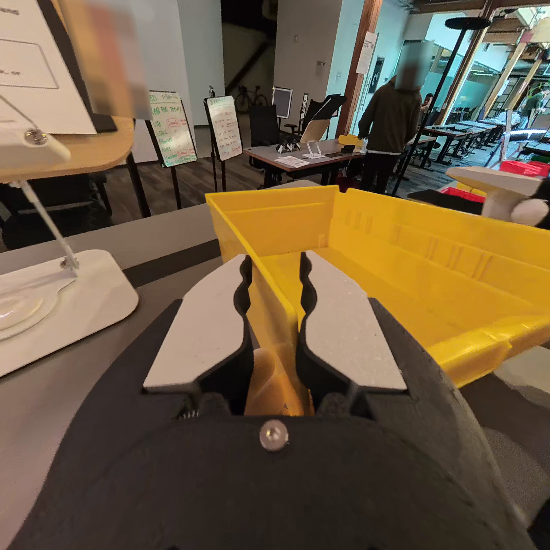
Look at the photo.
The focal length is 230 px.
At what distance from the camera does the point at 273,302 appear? 11.9 cm.
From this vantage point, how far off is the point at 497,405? 22.7 cm.
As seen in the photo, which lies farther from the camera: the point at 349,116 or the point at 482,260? The point at 349,116.
